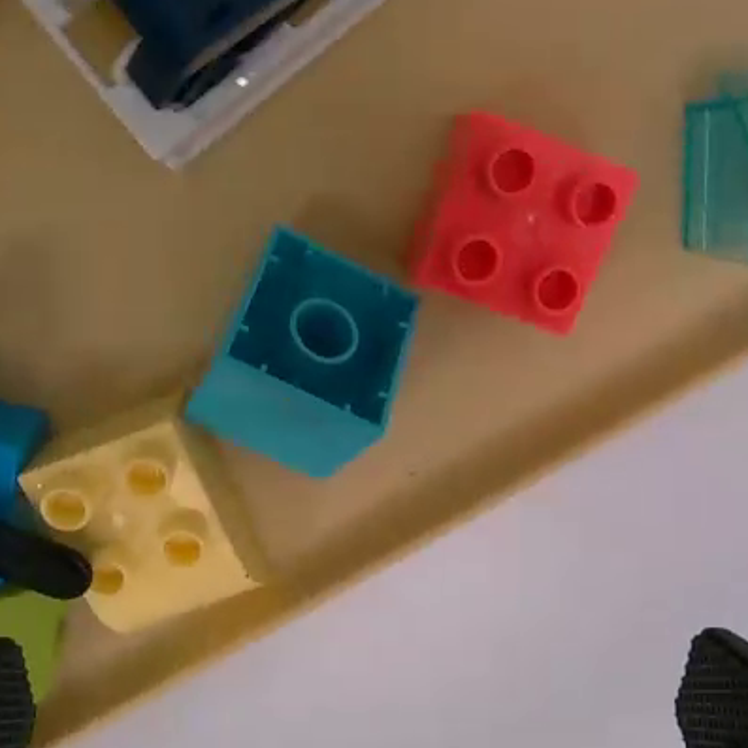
- Assuming the pale yellow block near 146,520 stays put, should the teal block near 306,374 be carried down or up in the picture to reach it?
= down
- In the camera image, is the red block near 522,223 up or down from the teal block near 306,374?
= up
- Which way — right or left — should the gripper move to line up with the red block near 522,223?
= right
- Does the red block near 522,223 appear to the left or to the right of the teal block near 306,374 in the frame?
= right
- In the photo, does the teal block near 306,374 lie right or left of the wooden tray near 490,483?
= left
- Say right or left: where are the gripper jaws relative to the pale yellow block near 146,520 in the photo?
= right
